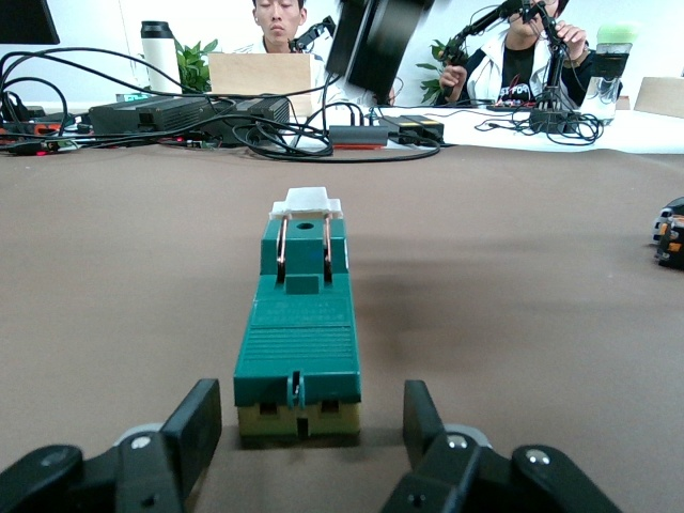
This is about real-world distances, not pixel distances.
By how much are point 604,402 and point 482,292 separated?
0.298 feet

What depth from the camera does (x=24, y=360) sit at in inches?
7.41

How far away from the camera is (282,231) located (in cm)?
21.1

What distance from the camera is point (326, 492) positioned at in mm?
131

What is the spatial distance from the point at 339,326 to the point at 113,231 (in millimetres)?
254

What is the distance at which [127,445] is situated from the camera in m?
0.109

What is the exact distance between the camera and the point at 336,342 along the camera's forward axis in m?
0.155

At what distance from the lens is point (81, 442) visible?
0.148 m

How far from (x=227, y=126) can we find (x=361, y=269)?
462mm

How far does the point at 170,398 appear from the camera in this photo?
16.8cm

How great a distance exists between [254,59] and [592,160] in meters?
0.795

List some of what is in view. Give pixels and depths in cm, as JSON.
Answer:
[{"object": "switch", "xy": [299, 343], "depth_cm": 15.4}]

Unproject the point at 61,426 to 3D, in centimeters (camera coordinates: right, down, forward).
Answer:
(-10.7, 6.2, 15.4)

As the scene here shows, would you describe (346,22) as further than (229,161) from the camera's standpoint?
No

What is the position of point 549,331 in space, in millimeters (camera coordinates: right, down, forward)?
(104, 36, 209)

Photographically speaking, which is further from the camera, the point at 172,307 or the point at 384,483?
the point at 172,307

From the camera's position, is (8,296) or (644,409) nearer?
(644,409)

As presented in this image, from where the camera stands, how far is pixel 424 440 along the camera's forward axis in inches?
4.65
